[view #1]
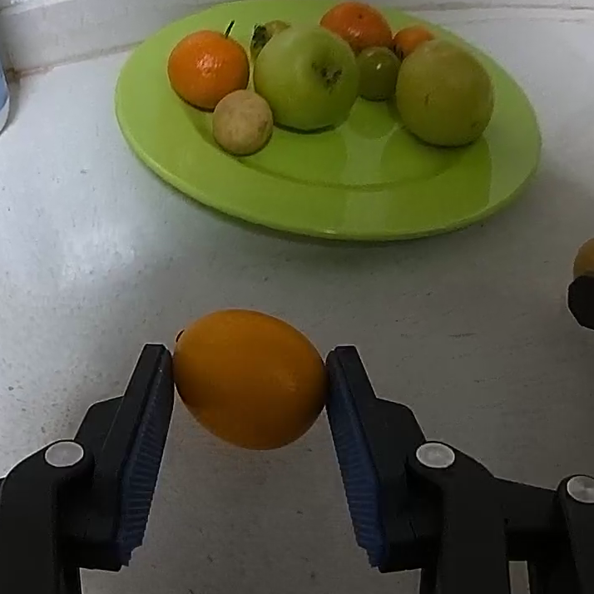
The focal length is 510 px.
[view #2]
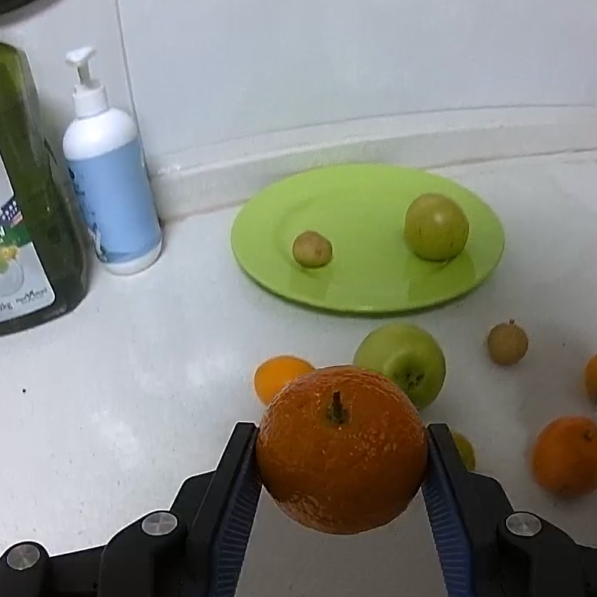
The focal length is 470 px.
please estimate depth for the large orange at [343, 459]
0.093 m
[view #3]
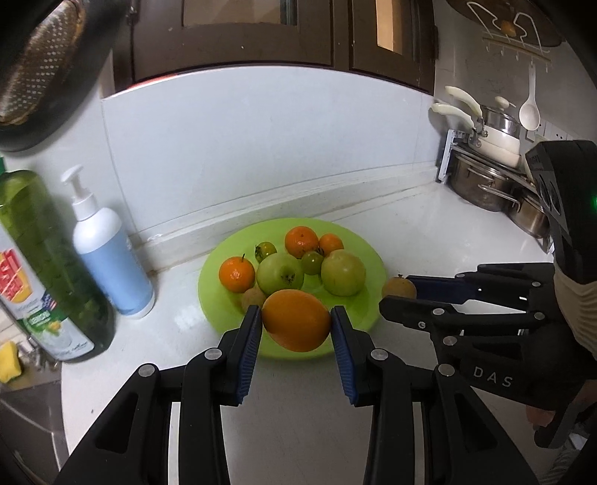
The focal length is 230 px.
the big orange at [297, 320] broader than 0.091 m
No
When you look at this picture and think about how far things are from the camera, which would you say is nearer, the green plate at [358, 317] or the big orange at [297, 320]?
The big orange
